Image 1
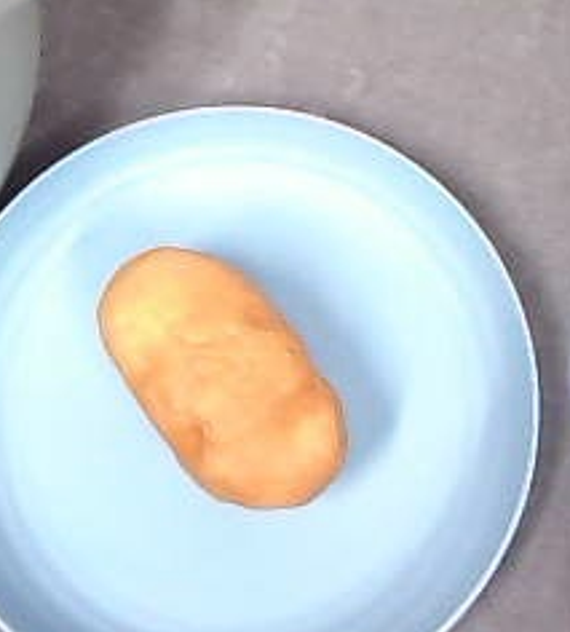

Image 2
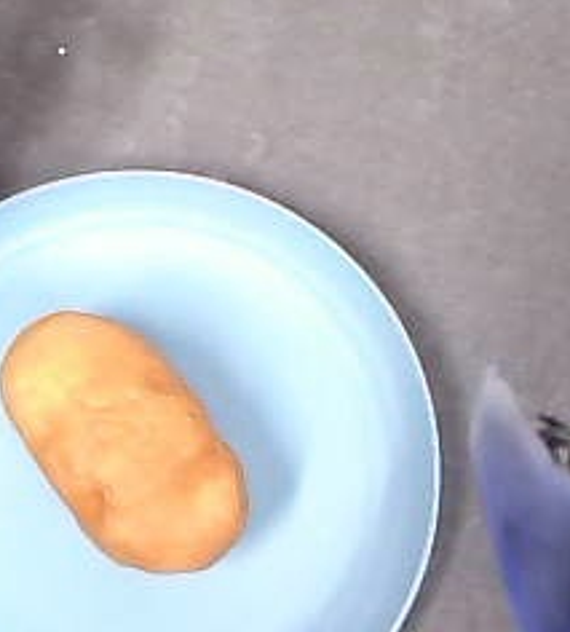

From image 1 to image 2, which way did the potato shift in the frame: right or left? left
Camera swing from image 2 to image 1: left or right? left
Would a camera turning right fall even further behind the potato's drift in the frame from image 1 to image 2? yes
